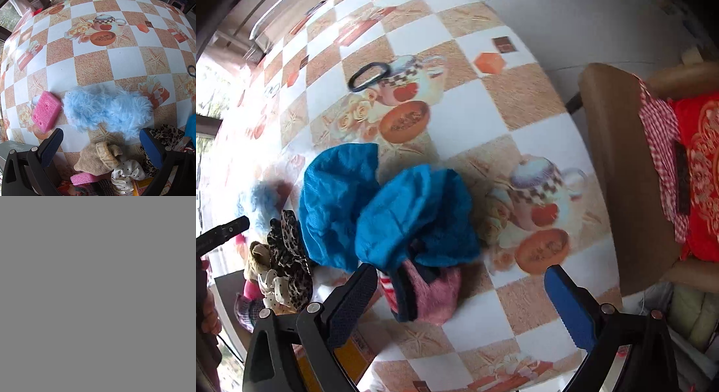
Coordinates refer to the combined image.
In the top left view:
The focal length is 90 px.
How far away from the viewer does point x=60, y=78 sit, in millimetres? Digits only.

168

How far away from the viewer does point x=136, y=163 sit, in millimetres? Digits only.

128

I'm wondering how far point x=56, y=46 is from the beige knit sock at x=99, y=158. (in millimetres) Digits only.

235

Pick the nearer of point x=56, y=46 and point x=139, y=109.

point x=139, y=109

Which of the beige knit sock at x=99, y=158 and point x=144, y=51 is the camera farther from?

point x=144, y=51

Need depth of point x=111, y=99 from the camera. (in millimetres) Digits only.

121

